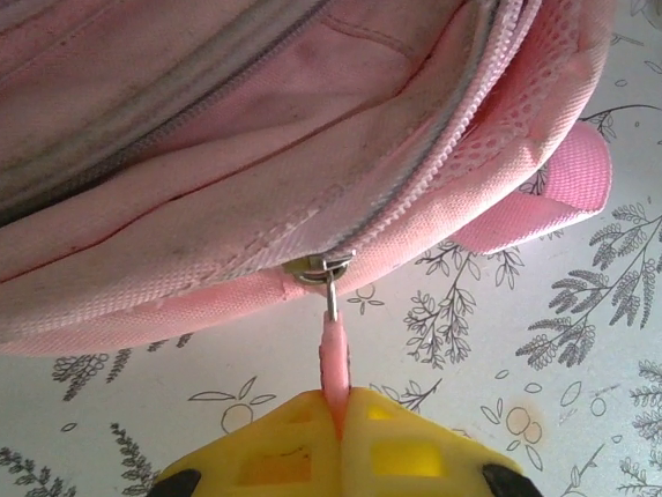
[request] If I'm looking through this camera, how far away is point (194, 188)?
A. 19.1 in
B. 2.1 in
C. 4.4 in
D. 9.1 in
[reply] C
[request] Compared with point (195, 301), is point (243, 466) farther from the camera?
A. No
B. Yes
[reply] A
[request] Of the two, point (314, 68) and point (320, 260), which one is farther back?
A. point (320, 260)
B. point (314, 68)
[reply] B
